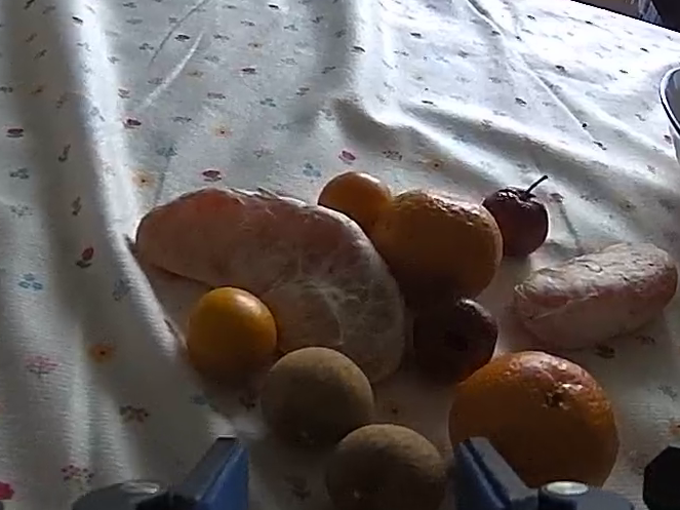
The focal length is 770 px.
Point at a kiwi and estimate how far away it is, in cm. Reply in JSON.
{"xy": [315, 392], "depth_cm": 18.0}
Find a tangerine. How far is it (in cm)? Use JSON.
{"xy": [544, 410], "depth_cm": 17.3}
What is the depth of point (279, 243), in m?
0.223
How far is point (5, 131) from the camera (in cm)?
26.6
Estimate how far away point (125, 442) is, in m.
0.178
